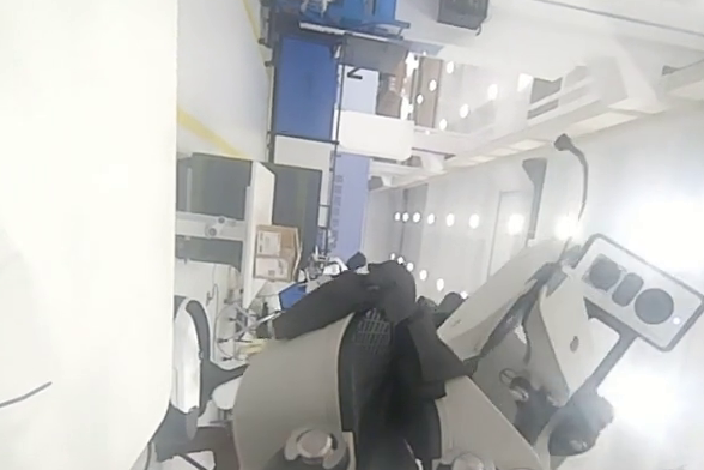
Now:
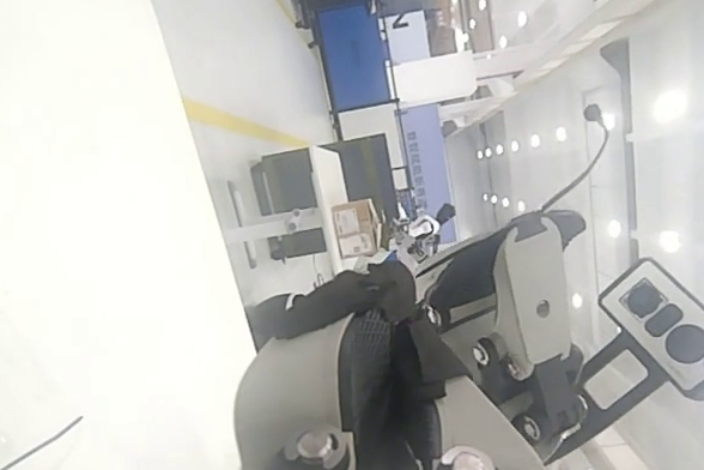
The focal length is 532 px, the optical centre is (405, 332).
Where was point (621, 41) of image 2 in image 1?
[541, 160]
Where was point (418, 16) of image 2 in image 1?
[373, 74]
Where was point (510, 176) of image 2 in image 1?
[420, 245]
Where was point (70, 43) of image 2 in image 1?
[108, 5]
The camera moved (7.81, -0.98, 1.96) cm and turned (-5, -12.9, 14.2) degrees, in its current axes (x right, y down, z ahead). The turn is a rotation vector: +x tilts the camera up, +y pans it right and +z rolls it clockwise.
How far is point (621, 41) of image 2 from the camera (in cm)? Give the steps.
In image 1: (541, 160)
Lens distortion: small
Without the rotation = (541, 160) rotated by (5, 12.9, -14.2) degrees = (625, 43)
Disparity in x = 625 - 621 = 4 px, too small to triangulate
Estimated depth ~ 618.9 cm
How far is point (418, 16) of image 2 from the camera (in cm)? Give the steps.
In image 1: (373, 74)
Lens distortion: small
Without the rotation = (373, 74) rotated by (5, 12.9, -14.2) degrees = (422, 17)
Disparity in x = 422 - 418 = 4 px, too small to triangulate
Estimated depth ~ 584.8 cm
